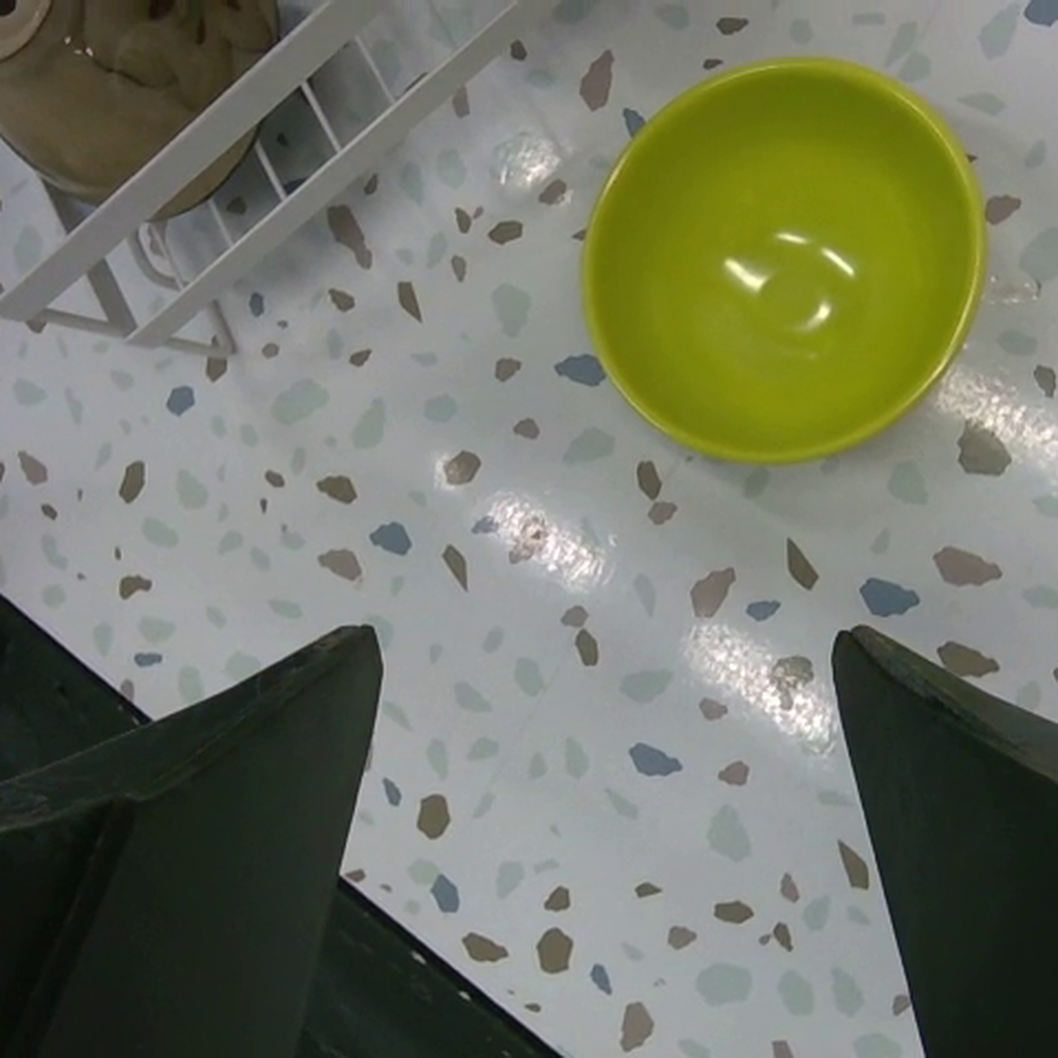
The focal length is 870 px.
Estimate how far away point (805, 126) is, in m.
0.25
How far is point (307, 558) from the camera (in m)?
0.36
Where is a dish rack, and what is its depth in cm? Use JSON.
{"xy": [325, 54], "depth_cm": 23.6}
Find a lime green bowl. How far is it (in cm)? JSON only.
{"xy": [785, 252], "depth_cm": 27.3}
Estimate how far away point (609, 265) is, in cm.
25.9
